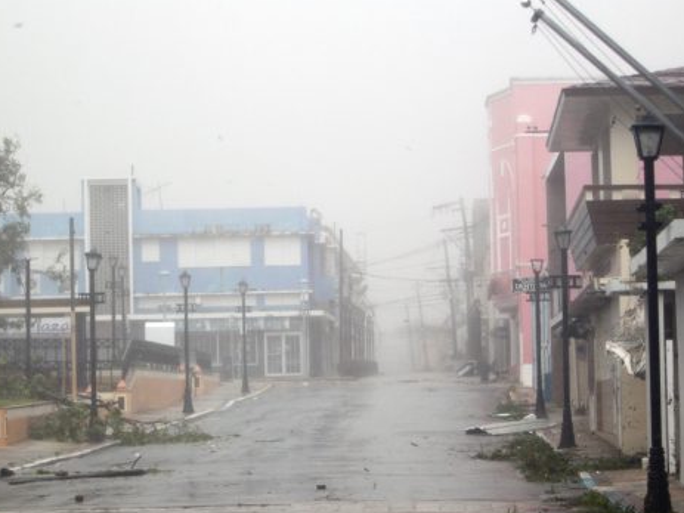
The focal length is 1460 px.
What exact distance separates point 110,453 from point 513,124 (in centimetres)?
4096

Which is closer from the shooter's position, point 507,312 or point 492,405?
point 492,405

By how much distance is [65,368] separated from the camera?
49.6m

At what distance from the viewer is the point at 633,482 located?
21093 mm

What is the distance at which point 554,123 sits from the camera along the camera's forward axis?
118 ft

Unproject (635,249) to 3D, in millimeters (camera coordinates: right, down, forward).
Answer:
(5133, -129, 25512)

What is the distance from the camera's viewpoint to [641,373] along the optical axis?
79.4 feet

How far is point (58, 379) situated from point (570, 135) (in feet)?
68.6

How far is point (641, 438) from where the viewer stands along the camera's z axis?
26420 mm

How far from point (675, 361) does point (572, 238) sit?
16151 mm

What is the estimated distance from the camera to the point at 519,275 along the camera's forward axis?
6691 centimetres

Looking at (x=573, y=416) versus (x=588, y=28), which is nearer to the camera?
(x=588, y=28)

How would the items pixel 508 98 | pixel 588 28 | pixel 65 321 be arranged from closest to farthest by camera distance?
pixel 588 28
pixel 65 321
pixel 508 98

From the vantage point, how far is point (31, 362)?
4895 cm

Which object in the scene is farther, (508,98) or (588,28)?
(508,98)

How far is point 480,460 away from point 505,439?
6133 millimetres

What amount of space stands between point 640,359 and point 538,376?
46.6ft

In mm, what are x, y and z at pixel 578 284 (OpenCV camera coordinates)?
(5543, 658, 34251)

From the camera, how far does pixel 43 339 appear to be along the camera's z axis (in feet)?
175

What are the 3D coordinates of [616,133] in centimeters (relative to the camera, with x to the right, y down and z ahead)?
(626, -279, 3329)

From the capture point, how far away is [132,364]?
164ft

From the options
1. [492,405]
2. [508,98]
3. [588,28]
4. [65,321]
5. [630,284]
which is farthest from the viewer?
[508,98]

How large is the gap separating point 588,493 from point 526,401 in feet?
100
